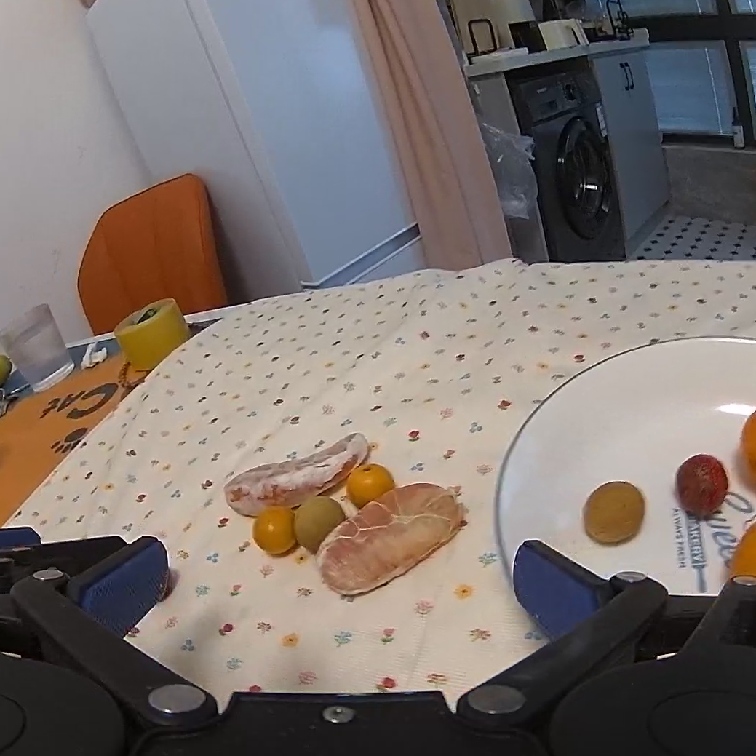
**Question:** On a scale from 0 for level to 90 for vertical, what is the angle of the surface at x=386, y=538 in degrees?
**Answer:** 28

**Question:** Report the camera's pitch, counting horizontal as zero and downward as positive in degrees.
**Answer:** 30

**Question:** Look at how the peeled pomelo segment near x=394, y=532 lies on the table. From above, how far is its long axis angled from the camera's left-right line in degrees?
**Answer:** 33

